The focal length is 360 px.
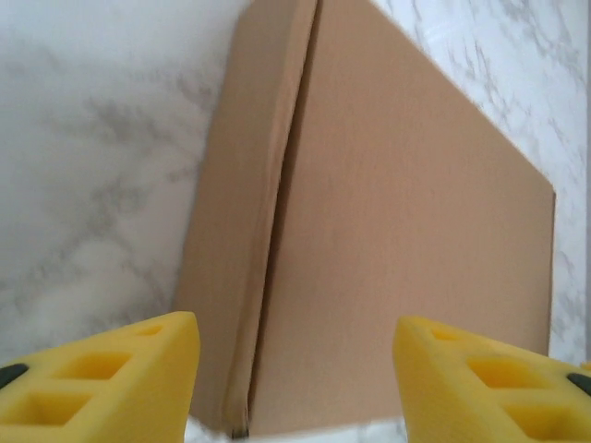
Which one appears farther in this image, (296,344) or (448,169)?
(448,169)

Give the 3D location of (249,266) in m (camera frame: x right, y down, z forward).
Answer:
(-0.013, 0.013, 0.105)

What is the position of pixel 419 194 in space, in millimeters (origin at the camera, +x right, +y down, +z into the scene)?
(56, -11, 161)

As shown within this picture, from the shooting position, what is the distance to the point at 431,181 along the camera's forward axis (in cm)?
16.8

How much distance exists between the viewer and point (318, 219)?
0.120 m

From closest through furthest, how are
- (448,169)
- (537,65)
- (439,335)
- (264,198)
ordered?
(439,335)
(264,198)
(448,169)
(537,65)

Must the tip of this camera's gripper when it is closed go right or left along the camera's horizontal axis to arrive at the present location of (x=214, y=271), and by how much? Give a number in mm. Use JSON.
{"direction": "left", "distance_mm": 27}

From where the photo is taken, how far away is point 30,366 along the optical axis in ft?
0.212

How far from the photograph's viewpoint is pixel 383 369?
14.3 cm

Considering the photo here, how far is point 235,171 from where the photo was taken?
124mm

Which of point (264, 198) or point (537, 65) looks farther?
point (537, 65)

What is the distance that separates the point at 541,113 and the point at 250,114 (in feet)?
1.500

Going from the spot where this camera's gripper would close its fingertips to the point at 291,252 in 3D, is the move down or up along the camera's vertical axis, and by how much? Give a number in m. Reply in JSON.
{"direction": "up", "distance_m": 0.020}

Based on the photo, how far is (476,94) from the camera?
1.052ft

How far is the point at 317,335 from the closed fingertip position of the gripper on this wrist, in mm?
28

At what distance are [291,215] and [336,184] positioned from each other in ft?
0.077

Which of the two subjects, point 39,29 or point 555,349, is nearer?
point 39,29

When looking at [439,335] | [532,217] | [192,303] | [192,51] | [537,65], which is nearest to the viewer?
[439,335]

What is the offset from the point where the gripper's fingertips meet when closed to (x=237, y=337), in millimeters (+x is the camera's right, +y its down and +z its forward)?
(-17, 3, 6)

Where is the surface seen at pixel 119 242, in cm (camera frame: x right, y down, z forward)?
(-6.2, 0.8, 12.9)

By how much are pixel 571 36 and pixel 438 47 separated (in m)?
0.415

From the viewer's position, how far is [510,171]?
0.231 meters

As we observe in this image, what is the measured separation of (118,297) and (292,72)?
9.8 cm

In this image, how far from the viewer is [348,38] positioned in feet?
0.436

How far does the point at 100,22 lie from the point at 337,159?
0.096m

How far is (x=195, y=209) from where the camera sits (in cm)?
14.4

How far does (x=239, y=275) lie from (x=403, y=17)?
0.229m
